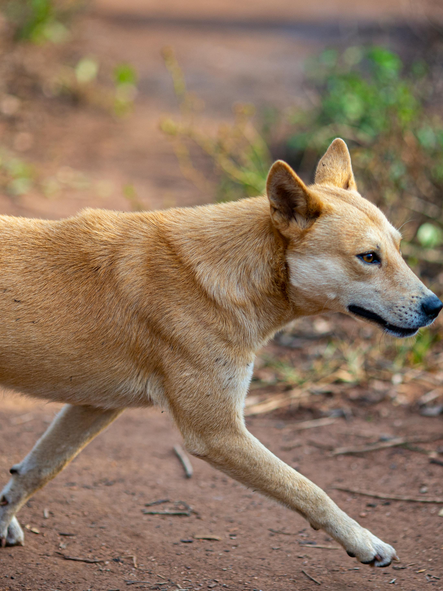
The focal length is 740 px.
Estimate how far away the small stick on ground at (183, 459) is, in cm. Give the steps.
Endpoints: (175, 444), (190, 478)
Actual size: about 23.3 cm
Size in pixels = sqrt((190 - 175)^2 + (478 - 444)^2) = 37 px
Distance = focal length * actual size / size in pixels = 740 * 23.3 / 37 = 466.0 cm
